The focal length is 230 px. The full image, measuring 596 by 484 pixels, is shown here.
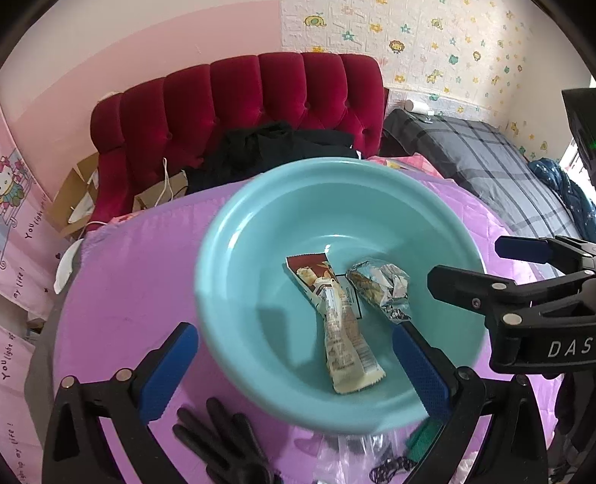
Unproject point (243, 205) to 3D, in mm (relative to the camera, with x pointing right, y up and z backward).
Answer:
(-54, 36, -224)

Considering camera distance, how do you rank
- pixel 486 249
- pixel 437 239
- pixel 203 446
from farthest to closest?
1. pixel 486 249
2. pixel 437 239
3. pixel 203 446

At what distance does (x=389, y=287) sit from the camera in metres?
0.23

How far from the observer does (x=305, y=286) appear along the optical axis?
244 mm

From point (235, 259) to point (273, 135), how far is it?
2.006 ft

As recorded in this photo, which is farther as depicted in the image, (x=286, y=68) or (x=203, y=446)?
(x=286, y=68)

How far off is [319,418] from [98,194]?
1.00 meters

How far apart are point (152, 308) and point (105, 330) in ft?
0.27

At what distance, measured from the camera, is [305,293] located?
0.26 metres

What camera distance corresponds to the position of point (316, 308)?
0.802 ft

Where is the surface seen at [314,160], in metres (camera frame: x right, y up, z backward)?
(0.019, 0.094, -0.259)

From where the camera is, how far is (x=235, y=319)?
0.18 m

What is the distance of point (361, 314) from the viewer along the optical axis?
24.9cm

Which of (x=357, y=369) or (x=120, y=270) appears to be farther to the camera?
(x=120, y=270)

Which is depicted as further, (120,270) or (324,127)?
(324,127)

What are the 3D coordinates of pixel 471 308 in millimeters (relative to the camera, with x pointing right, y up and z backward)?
(79, -28, -81)

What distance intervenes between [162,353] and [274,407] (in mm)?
85

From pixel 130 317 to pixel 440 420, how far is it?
31.8 cm

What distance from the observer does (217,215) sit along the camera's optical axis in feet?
0.68

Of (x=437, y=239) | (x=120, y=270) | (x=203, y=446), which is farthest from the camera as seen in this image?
(x=120, y=270)

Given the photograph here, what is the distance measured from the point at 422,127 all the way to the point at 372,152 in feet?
1.00

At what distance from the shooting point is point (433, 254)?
0.24 meters

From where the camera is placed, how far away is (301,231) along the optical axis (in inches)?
11.33
